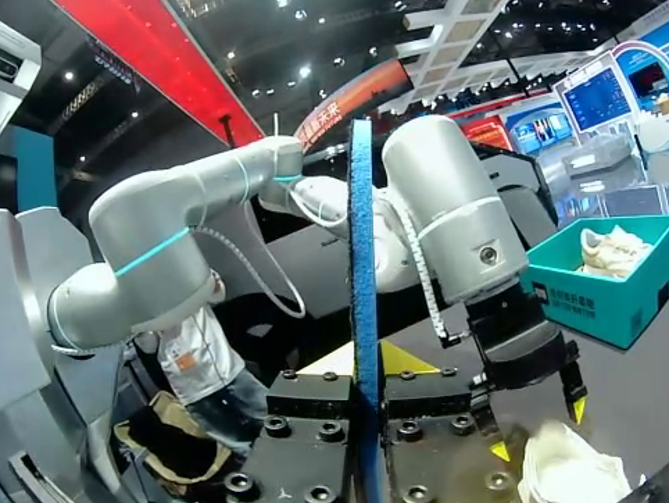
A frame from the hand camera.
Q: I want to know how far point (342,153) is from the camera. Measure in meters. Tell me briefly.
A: Point (342,153) sits 2.6 m from the camera.
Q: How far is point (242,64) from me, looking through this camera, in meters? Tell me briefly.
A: Point (242,64) is at a depth of 5.0 m.
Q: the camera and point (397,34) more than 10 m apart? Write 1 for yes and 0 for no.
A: 0
